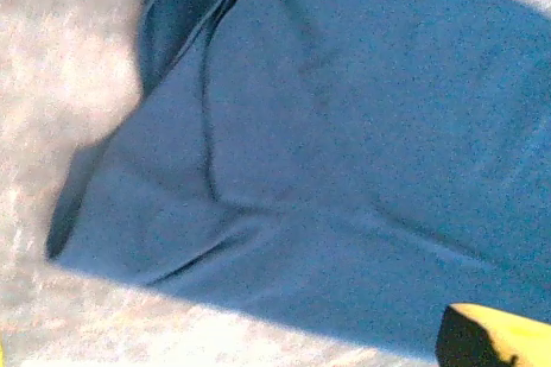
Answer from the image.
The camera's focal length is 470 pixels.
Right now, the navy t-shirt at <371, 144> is 29.4 centimetres from the gripper tips.
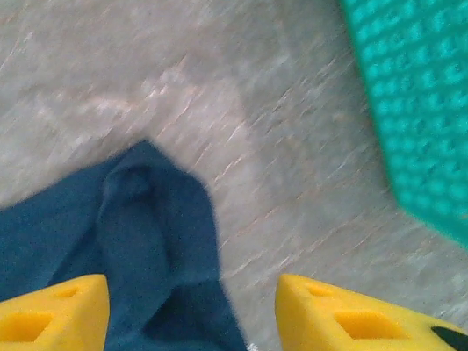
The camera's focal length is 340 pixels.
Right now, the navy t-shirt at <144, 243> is 8.8 centimetres from the gripper tips.
